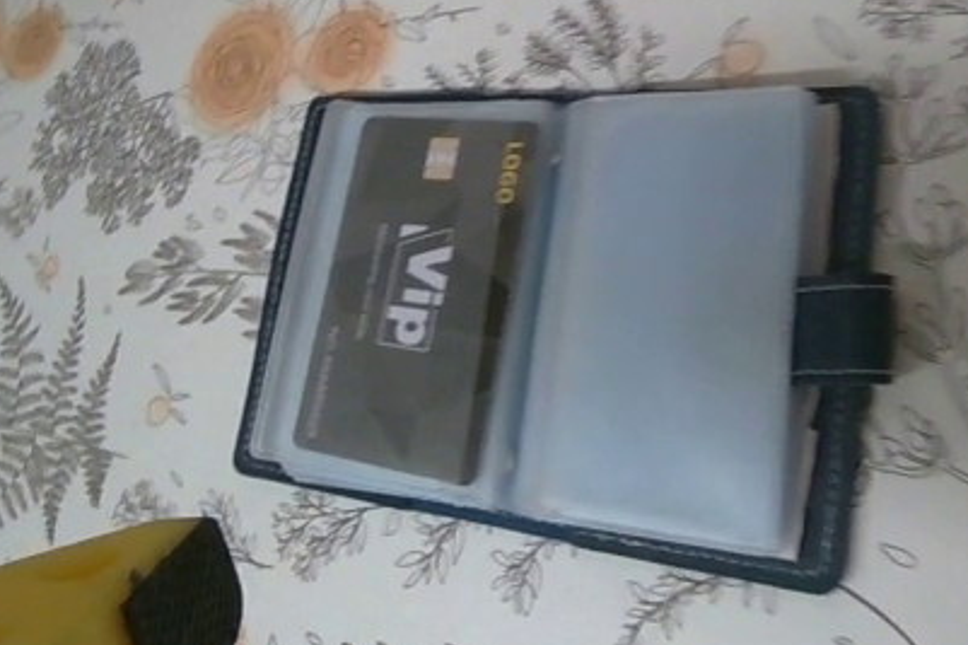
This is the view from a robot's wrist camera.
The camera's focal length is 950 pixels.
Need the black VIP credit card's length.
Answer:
approx. 8.5 centimeters
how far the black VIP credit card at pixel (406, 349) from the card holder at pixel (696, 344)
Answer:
approx. 7.3 centimeters
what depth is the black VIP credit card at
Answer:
approx. 22.5 centimeters
